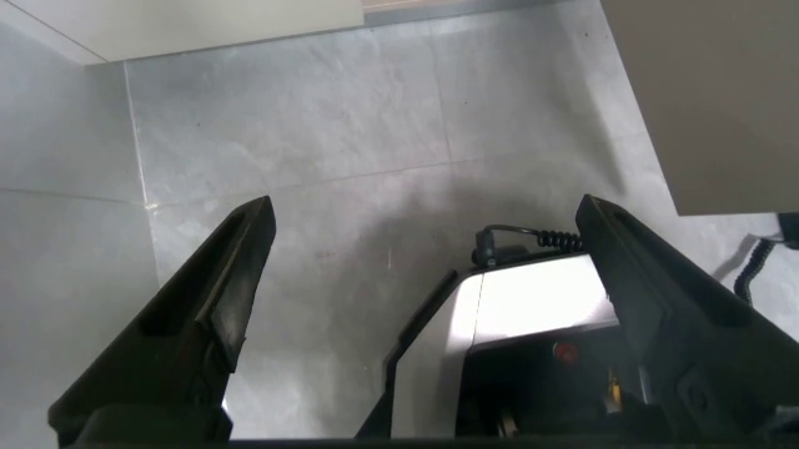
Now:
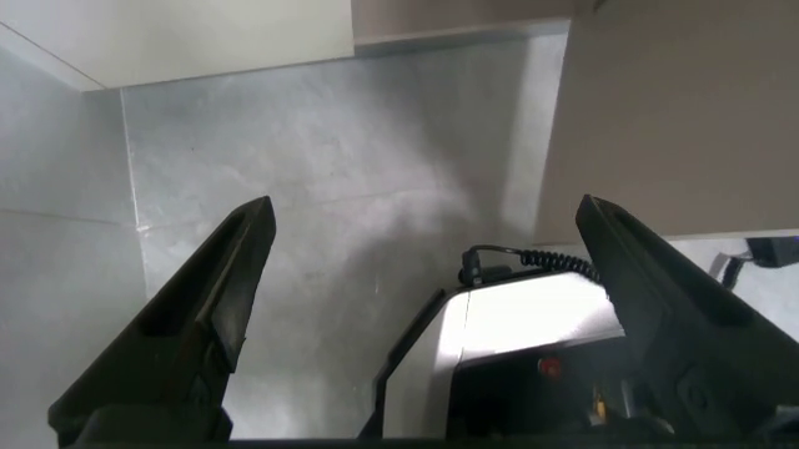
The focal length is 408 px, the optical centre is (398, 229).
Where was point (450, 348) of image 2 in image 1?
[461, 331]
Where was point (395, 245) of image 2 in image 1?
[407, 223]
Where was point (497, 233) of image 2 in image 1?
[514, 211]
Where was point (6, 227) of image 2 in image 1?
[10, 207]
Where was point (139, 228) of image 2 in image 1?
[147, 206]
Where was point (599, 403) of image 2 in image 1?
[615, 387]
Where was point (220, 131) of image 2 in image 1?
[226, 106]
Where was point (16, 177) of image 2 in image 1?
[18, 155]
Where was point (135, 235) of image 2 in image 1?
[143, 213]
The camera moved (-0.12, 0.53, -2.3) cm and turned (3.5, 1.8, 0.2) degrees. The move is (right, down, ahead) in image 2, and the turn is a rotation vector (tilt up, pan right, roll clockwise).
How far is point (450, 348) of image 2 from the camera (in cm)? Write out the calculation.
Same point in image 1: (461, 331)
Lens distortion: small
Without the rotation = (461, 331) rotated by (-3.5, -1.8, -0.2) degrees = (449, 357)
Shift in y = 357 - 348 = 9 px, too small to triangulate
Depth by eye ~ 51.5 cm
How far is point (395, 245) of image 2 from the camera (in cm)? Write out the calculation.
Same point in image 1: (407, 223)
Lens distortion: small
Without the rotation = (407, 223) rotated by (-3.5, -1.8, -0.2) degrees = (394, 248)
Shift in y = 248 - 245 = 3 px, too small to triangulate
Depth by eye ~ 77.8 cm
